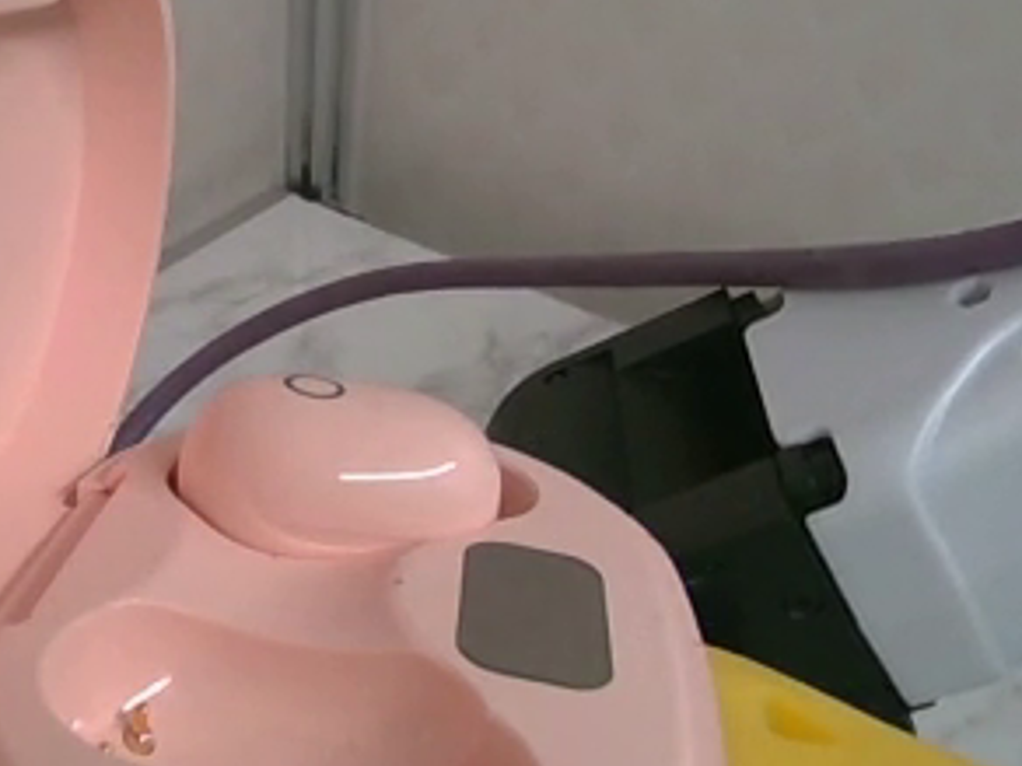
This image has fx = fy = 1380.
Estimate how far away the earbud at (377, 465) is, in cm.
9.5
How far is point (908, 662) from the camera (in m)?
0.221
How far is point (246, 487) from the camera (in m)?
0.089
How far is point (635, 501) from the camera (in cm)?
23.2
